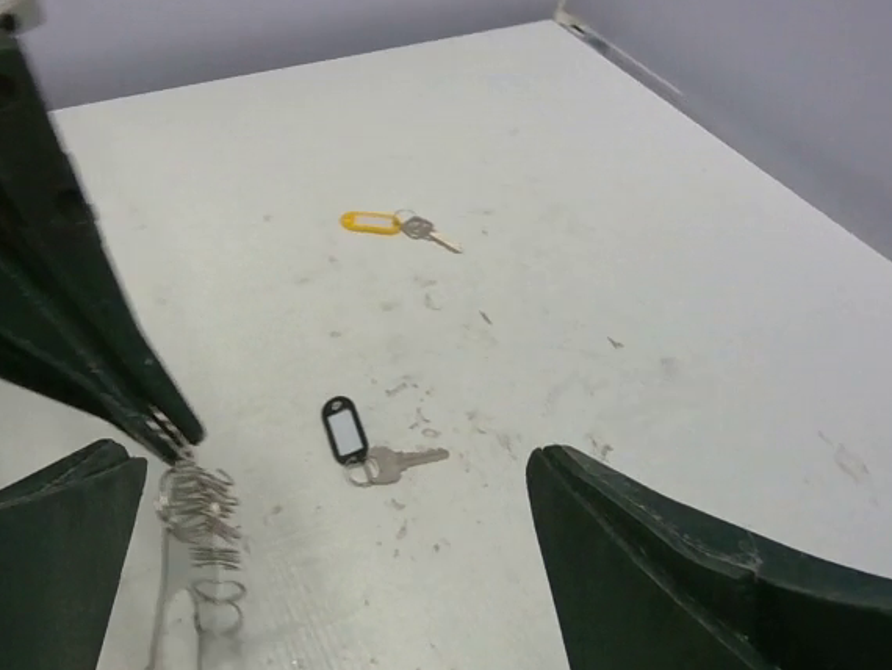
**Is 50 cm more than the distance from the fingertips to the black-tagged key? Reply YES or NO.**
YES

